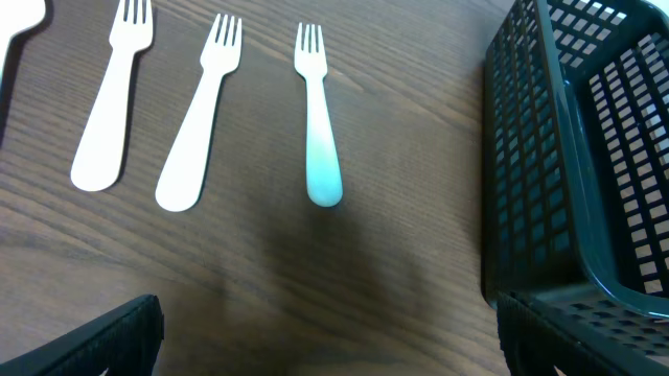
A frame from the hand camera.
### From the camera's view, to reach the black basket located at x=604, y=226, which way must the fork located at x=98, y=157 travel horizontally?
Right.

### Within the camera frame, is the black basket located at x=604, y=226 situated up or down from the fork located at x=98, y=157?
Down.

